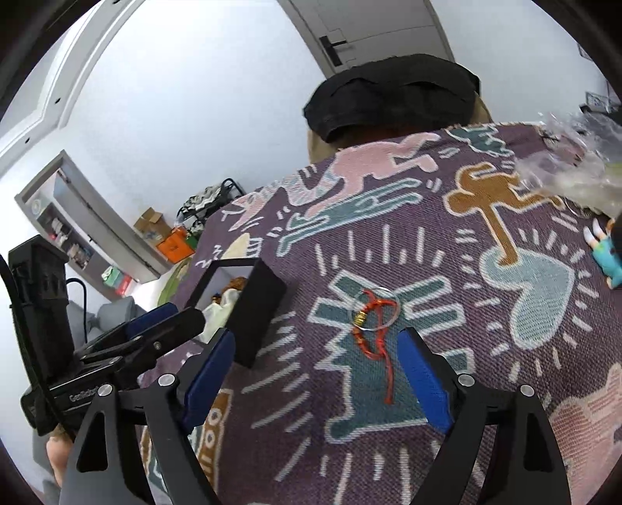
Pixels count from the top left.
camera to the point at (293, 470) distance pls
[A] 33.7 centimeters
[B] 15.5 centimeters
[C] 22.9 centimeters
B
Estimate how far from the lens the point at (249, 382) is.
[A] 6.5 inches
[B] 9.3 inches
B
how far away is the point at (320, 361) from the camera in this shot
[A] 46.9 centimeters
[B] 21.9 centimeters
B
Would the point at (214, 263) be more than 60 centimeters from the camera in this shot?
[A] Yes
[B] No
B
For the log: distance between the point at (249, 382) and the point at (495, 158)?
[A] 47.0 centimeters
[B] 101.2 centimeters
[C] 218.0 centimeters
A
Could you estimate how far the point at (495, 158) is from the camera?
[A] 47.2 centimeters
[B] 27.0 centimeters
B
